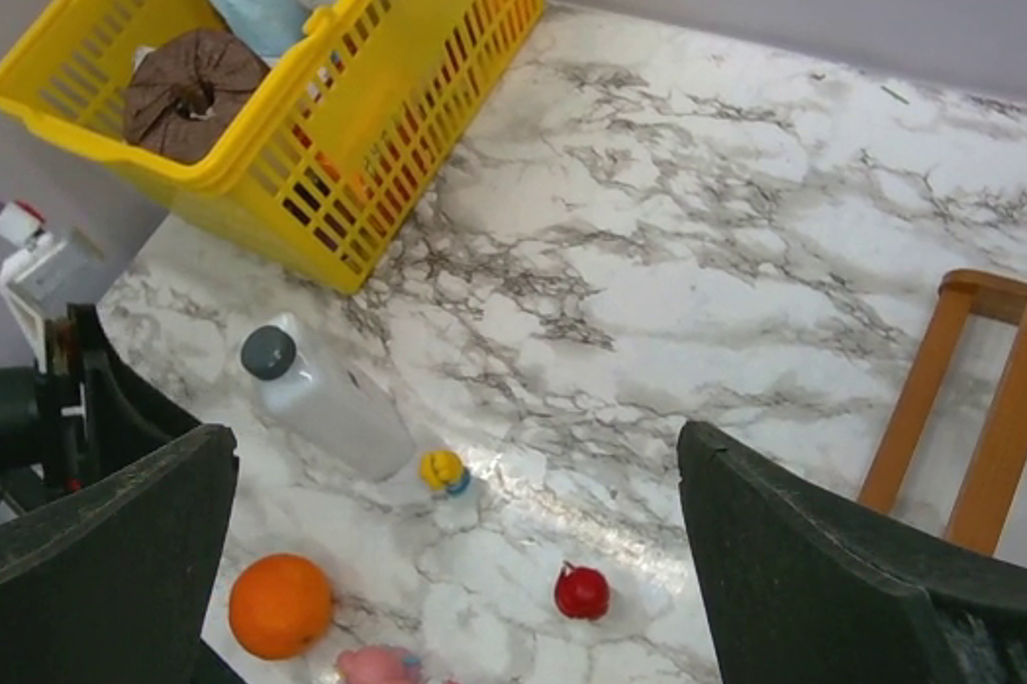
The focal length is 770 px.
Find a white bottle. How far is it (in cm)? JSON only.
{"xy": [330, 402], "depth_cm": 52.7}
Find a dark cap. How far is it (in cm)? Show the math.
Location: (269, 351)
Edges: (249, 372), (286, 335)
Apparent size = √((286 − 249)² + (372 − 335)²) = 52 px
Actual size ≈ 3.4 cm
Distance from the camera = focal length × actual size / apparent size = 770 × 3.4 / 52 = 50.3 cm
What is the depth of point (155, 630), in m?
0.111
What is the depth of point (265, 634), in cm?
54.4
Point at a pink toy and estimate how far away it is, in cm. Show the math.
Location: (377, 675)
Edges: (342, 681), (418, 681)
Apparent size = 418 − 342 = 76 px
Actual size ≈ 5.2 cm
Distance from the camera = focal length × actual size / apparent size = 770 × 5.2 / 76 = 52.7 cm
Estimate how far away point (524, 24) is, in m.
0.799
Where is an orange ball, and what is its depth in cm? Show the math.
Location: (281, 596)
Edges: (281, 553), (281, 657)
Apparent size = 657 − 553 = 104 px
Actual size ≈ 7.3 cm
Distance from the camera = focal length × actual size / apparent size = 770 × 7.3 / 104 = 54.0 cm
